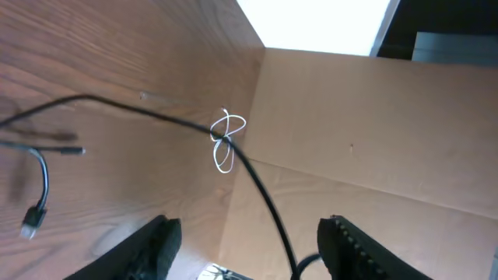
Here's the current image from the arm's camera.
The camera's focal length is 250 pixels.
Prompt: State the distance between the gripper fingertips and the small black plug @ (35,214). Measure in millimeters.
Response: 323 millimeters.

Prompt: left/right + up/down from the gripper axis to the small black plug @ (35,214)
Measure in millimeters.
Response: 251 millimeters to the left, 134 millimeters down.

